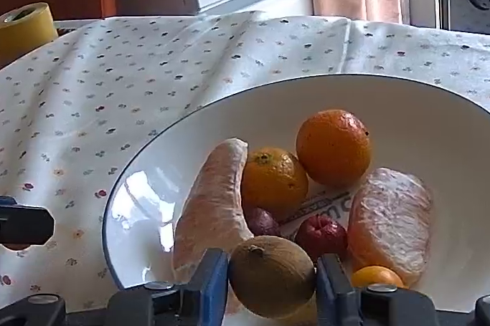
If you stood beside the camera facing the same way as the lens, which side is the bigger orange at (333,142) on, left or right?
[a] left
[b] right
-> b
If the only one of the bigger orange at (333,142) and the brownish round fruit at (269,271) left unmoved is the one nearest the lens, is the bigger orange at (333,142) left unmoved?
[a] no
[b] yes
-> a
